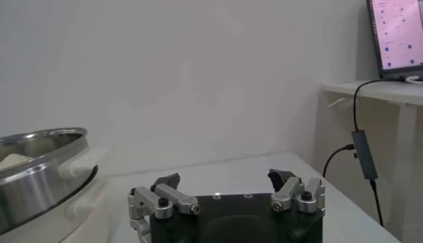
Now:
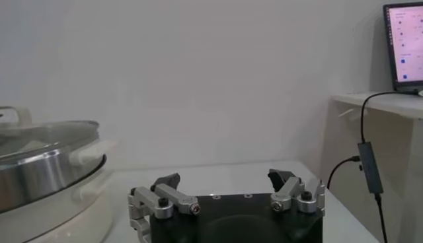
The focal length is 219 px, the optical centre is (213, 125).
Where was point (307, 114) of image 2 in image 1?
[298, 106]
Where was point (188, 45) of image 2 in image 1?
[175, 41]
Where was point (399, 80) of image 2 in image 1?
[384, 67]
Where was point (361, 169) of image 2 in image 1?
[355, 156]
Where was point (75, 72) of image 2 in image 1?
[52, 75]
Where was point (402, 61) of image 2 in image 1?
[386, 49]
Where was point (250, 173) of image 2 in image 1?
[247, 170]
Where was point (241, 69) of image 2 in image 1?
[231, 63]
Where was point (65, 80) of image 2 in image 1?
[41, 85]
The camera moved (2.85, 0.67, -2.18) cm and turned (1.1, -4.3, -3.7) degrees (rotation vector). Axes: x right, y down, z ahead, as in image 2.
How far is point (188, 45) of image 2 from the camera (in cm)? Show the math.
In image 1: (175, 41)
Lens distortion: small
Without the rotation = (175, 41) rotated by (-1.1, 4.3, 3.7) degrees = (197, 45)
Shift in x = 197 - 188 = 9 px, too small to triangulate
Estimated depth ≈ 68.3 cm
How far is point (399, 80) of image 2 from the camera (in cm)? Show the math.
In image 1: (384, 67)
Lens distortion: small
Without the rotation = (384, 67) rotated by (-1.1, 4.3, 3.7) degrees = (415, 80)
Shift in x = 415 - 399 = 16 px
Pixels from centre = 415 - 213 = 202 px
Depth = (focal length · move right - pixels from centre · move ahead) / shift = (219 · 2.85 - 202 · (-2.18)) / 16 = (624.15 - (-440.36)) / 16 = 1064.51 / 16 = 66.5 cm
